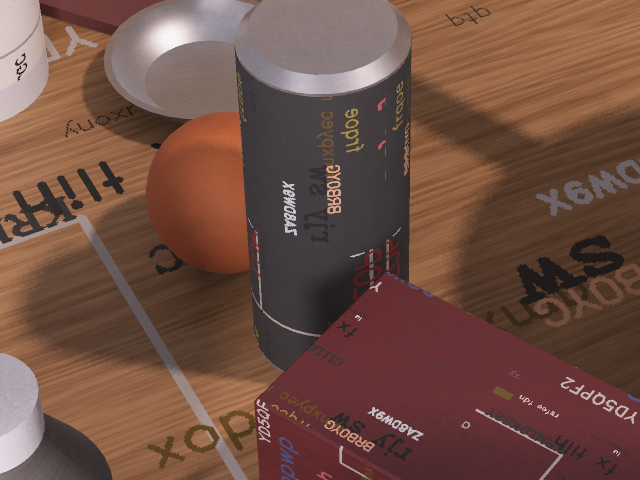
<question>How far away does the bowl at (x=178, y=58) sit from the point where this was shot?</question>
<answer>I'd estimate 30.9 in.</answer>
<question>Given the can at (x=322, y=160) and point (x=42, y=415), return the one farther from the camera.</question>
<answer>The can at (x=322, y=160), it's more distant.</answer>
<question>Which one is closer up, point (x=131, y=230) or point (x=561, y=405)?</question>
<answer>That would be point (x=561, y=405).</answer>
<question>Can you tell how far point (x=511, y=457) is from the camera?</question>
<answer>Close to 21.2 in.</answer>
